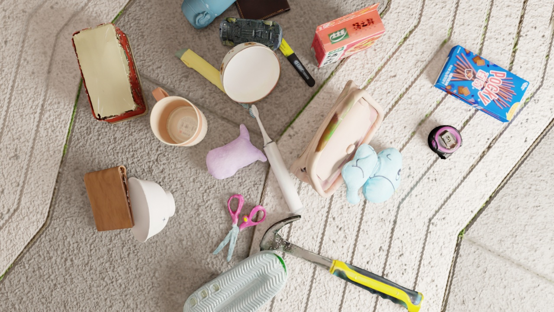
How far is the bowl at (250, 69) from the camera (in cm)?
72.9
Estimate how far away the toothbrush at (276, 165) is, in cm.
75.4
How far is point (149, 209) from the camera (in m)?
0.695
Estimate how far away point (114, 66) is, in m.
0.690
